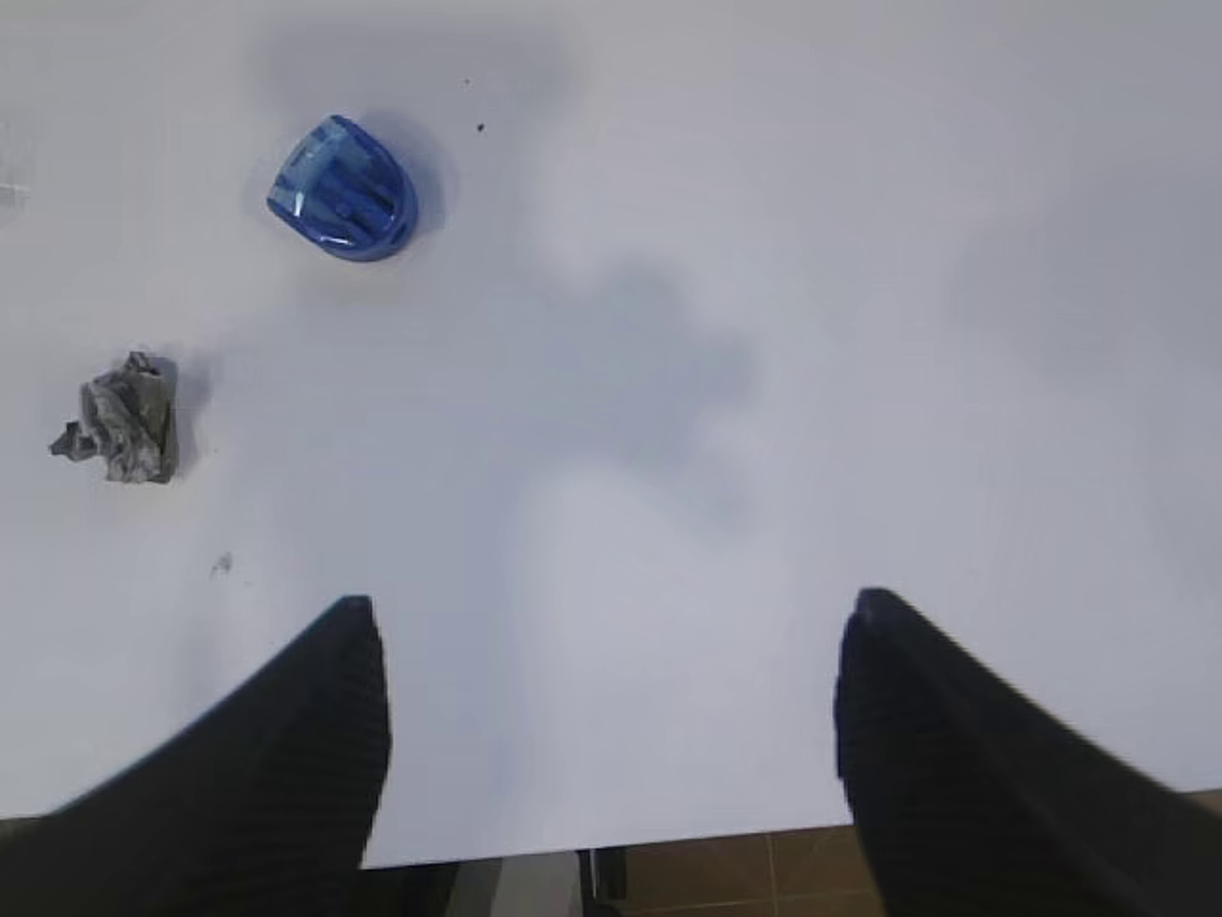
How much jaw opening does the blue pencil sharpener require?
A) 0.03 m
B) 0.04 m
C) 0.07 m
B) 0.04 m
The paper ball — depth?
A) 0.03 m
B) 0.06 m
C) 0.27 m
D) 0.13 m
C) 0.27 m
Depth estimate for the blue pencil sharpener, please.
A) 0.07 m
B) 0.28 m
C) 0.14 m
B) 0.28 m
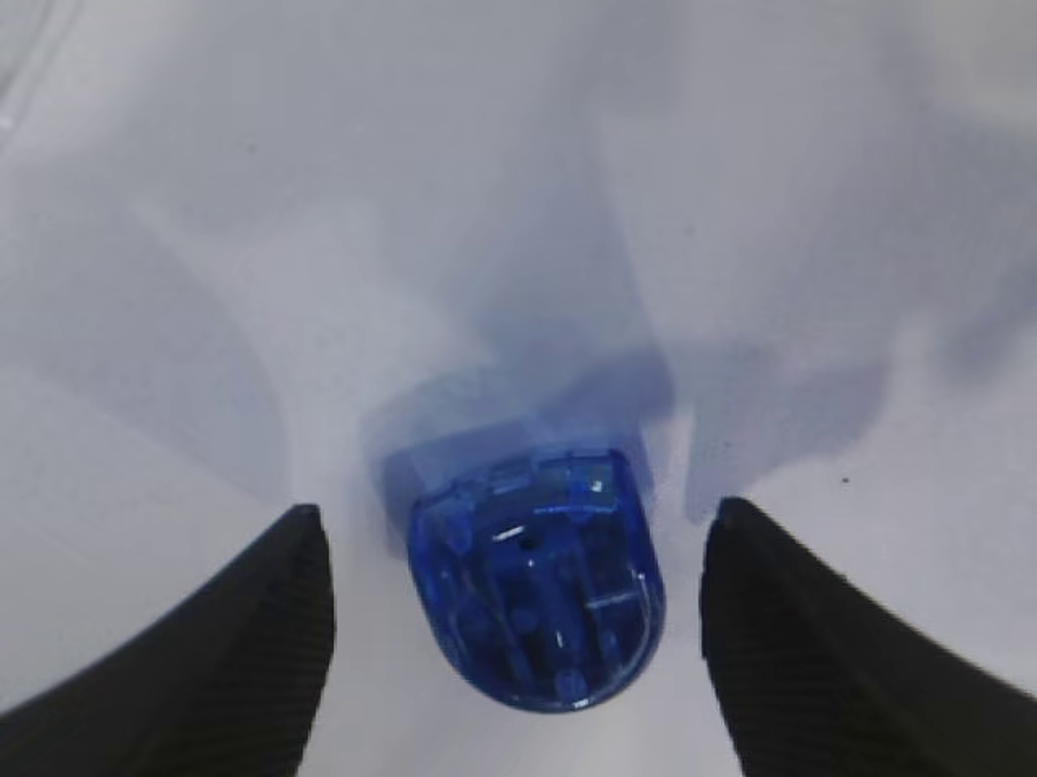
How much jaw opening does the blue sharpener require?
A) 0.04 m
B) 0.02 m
A) 0.04 m
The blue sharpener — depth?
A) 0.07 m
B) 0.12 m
B) 0.12 m
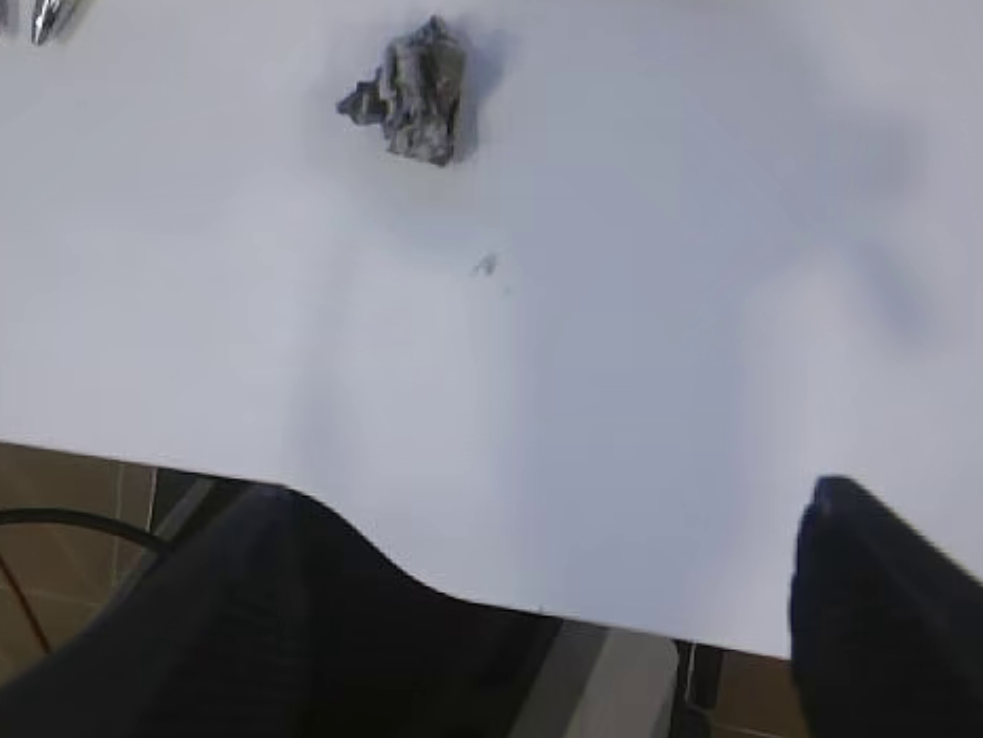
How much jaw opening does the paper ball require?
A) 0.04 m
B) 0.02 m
A) 0.04 m
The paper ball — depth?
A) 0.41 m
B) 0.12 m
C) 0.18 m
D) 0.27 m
D) 0.27 m
